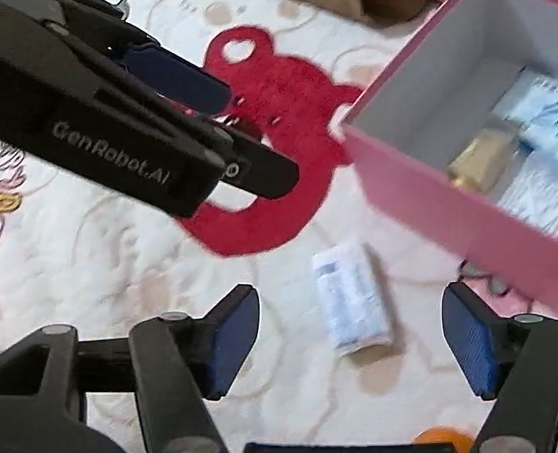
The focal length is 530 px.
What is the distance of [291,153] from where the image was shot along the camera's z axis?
18.75 inches

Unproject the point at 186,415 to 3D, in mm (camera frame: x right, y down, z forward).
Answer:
(-13, 25, 68)

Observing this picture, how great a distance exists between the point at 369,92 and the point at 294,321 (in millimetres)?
178

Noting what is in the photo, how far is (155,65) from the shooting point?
0.696ft

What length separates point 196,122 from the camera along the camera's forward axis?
0.161 meters

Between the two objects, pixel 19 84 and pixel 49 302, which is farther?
pixel 49 302

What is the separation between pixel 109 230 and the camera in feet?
1.569

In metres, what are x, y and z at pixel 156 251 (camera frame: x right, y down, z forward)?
(-0.107, 0.023, 0.461)

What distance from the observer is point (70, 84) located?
0.122 metres

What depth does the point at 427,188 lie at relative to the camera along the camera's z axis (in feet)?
1.081

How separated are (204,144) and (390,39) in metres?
0.405

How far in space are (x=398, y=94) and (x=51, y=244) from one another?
345 mm

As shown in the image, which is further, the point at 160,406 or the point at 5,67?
the point at 5,67

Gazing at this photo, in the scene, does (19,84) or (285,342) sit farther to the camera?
(285,342)

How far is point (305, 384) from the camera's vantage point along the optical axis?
14.76 inches

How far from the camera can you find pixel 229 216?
463 mm

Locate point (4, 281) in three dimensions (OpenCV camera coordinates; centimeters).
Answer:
(-27.0, 5.8, 47.5)

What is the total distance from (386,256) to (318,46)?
24.5cm

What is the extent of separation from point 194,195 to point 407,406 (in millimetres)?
263

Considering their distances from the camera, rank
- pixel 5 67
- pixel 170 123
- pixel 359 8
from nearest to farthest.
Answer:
pixel 5 67 < pixel 170 123 < pixel 359 8

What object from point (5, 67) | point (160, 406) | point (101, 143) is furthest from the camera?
point (101, 143)

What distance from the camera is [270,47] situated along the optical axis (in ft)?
1.804

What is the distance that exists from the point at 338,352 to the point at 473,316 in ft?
0.925
